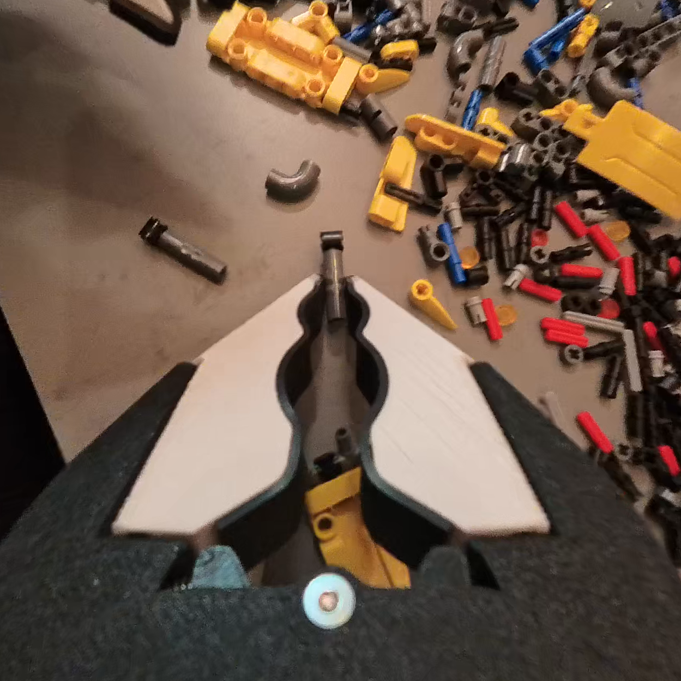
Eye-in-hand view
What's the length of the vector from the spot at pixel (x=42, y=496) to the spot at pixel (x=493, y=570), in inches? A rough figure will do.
3 in
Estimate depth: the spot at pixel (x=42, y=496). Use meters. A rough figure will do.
0.07 m
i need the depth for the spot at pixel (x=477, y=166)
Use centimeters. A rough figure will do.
17 cm
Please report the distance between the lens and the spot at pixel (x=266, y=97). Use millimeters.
170 mm
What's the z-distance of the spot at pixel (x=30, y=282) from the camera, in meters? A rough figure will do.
0.15 m
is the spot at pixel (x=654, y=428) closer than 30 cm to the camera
yes
